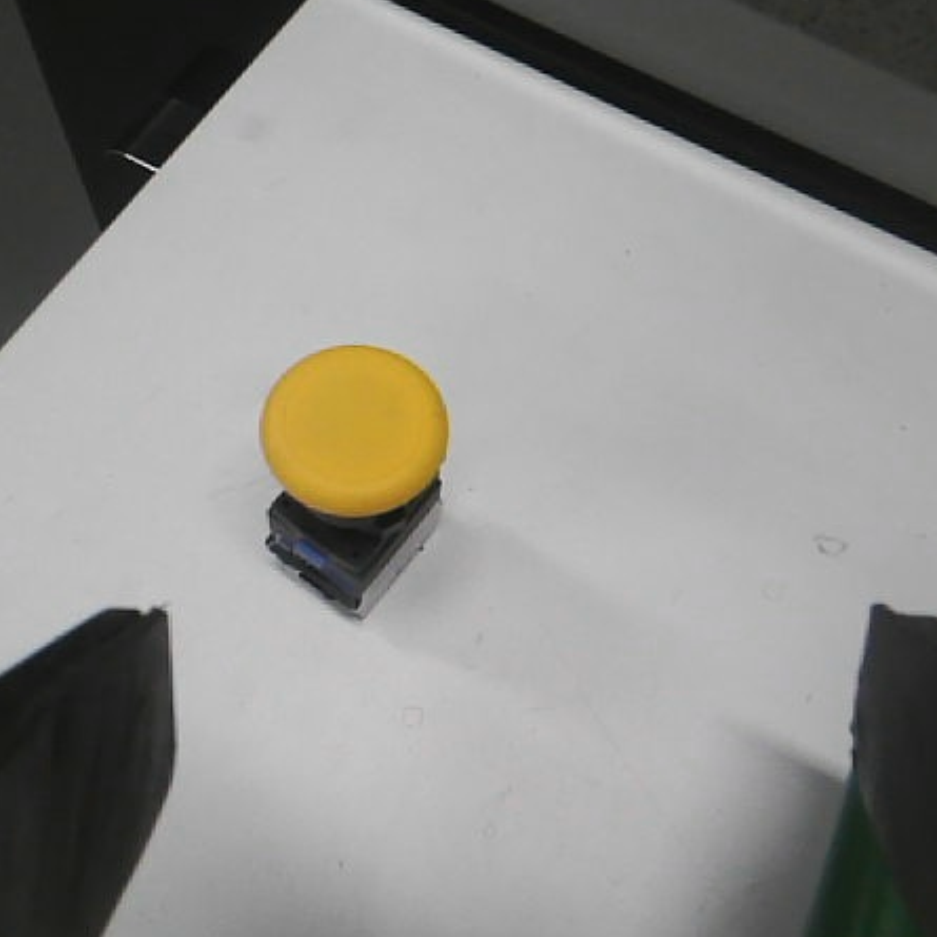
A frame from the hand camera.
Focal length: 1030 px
Jaw opening for the yellow button in centimetres? Tell me briefly.

In reality, the yellow button is 4 centimetres wide.

